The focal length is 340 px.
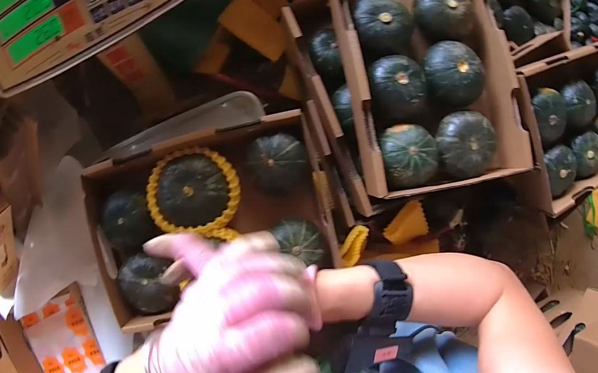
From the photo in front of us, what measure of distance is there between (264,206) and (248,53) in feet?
0.941

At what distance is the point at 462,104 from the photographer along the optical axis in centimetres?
38.8

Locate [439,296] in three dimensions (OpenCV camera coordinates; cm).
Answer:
(11.5, 8.9, 25.2)

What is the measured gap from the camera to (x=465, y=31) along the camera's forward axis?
14.75 inches

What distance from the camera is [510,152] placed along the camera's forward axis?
0.397 m

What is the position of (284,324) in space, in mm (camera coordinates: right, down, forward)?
(-8, 80, 186)

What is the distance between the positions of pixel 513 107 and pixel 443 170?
0.136 meters

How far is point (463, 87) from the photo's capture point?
0.365 m

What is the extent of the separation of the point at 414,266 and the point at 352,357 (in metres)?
0.090

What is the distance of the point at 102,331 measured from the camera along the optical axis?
17.71 inches

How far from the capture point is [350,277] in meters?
0.251

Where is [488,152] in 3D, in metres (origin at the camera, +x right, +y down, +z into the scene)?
(0.238, -0.047, 0.379)

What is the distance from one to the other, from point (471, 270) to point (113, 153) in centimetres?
48.5

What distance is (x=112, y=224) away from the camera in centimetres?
38.6

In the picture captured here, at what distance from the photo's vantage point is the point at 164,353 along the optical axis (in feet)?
0.691

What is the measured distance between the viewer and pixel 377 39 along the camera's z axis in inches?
14.38

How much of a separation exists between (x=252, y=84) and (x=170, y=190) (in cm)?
28.2
